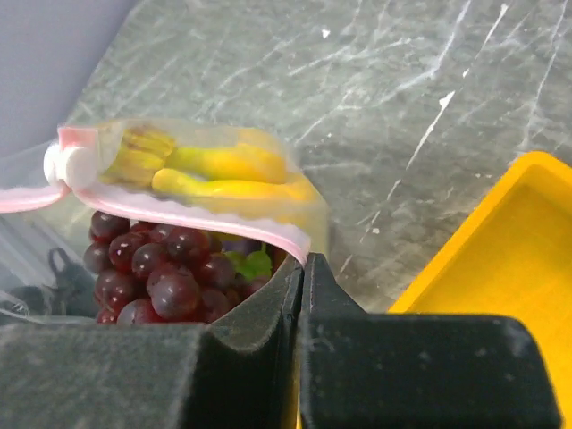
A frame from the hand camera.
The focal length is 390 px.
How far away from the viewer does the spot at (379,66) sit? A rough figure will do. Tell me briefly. Estimated at 0.45 m.
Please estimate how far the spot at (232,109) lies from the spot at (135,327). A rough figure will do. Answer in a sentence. I'd say 0.51 m.
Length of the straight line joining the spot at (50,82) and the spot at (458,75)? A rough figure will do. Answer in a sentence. That's roughly 0.58 m.
